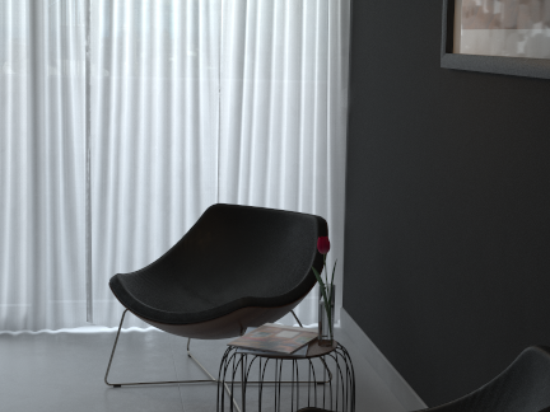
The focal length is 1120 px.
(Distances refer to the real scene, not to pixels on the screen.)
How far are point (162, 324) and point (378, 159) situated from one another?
1222 mm

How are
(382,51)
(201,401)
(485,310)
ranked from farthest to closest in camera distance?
(382,51) > (201,401) > (485,310)

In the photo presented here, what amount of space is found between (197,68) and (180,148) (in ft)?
1.28

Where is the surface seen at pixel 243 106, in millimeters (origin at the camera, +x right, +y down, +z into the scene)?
(-148, -480, 5407)

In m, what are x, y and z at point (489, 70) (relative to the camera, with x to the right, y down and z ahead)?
(0.64, -0.40, 3.32)

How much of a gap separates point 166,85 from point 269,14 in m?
0.59

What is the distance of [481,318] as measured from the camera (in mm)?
3489

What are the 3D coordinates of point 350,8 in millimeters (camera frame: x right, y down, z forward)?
(366, -954, 5400)

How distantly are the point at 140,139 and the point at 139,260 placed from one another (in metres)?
0.58

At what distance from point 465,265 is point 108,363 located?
1644 millimetres

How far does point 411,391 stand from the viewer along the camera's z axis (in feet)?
14.0

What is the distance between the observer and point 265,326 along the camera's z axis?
150 inches

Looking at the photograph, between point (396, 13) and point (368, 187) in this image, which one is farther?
point (368, 187)

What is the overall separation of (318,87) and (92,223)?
1.26 meters

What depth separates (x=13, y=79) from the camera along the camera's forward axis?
5212 mm

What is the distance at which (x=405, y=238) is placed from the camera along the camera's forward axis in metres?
4.40

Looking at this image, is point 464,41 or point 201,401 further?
point 201,401

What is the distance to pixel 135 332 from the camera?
5.43m

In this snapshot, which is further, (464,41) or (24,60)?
(24,60)

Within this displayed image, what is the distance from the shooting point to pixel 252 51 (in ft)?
17.5

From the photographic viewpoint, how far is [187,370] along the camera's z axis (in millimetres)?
4826

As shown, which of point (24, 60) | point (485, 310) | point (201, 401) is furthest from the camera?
point (24, 60)

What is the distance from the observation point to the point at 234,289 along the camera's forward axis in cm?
478
